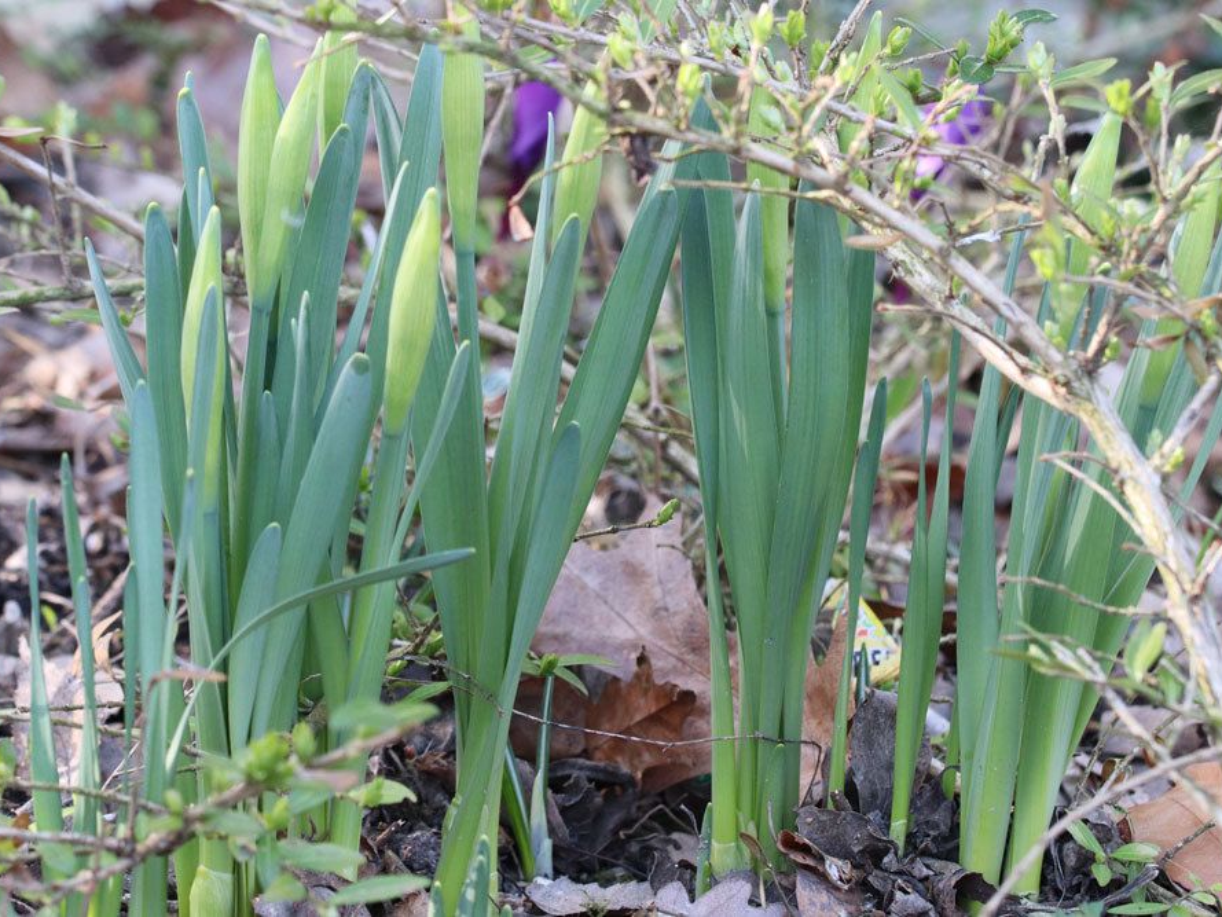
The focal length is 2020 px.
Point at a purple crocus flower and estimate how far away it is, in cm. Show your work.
Location: (531, 127)
Opposite edges: (517, 187), (540, 83)
Size in the image = √((540 - 517)² + (187 - 83)²) = 107 px
Real size ≈ 4.4 cm
Depth = focal length · real size / size in the image = 2020 · 4.4 / 107 = 83.1 cm
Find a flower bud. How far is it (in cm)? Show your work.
Location: (257, 153)
Opposite edges: (249, 290), (263, 37)
Size in the image = √((263 - 249)² + (290 - 37)²) = 253 px
Real size ≈ 6.2 cm
Depth = focal length · real size / size in the image = 2020 · 6.2 / 253 = 49.5 cm
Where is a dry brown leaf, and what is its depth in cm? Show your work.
Location: (648, 659)
Opposite edges: (560, 576), (804, 788)
Size in the image = √((804 - 560)² + (788 - 576)²) = 323 px
Real size ≈ 10.2 cm
Depth = focal length · real size / size in the image = 2020 · 10.2 / 323 = 63.8 cm
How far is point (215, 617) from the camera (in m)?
0.473
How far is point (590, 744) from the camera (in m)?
0.619
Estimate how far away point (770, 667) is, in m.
0.520
